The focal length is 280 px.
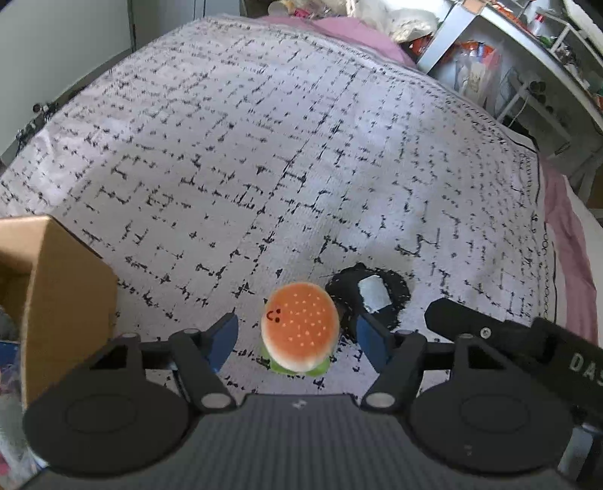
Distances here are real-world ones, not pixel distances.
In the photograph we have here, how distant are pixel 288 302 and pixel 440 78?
3.260ft

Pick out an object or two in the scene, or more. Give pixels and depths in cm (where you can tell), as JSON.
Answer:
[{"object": "plush hamburger", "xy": [300, 327], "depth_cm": 16.1}, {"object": "patterned bedspread", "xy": [263, 158], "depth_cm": 26.1}, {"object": "pink sheet", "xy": [358, 34], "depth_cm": 48.3}, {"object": "cardboard box", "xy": [56, 301]}]

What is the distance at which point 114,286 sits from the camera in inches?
6.51

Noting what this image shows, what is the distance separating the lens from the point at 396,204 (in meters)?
0.256

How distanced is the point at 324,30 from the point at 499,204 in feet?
1.656

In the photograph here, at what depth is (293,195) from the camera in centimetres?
24.5

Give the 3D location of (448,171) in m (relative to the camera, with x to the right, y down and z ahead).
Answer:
(0.183, -0.096, 0.297)

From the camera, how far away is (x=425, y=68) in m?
0.579

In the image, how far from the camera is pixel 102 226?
8.20 inches

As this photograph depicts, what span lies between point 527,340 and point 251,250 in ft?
0.623

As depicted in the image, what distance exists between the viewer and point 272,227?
0.745ft

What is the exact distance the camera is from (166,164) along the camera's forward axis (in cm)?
24.2

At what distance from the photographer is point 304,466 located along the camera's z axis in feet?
0.134

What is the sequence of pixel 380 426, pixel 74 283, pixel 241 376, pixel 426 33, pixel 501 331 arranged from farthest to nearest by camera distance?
1. pixel 426 33
2. pixel 241 376
3. pixel 74 283
4. pixel 501 331
5. pixel 380 426

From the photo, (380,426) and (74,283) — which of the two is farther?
(74,283)

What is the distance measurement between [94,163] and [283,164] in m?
0.207

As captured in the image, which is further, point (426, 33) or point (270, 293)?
point (426, 33)

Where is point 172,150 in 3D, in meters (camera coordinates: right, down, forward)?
(-0.127, -0.102, 0.251)
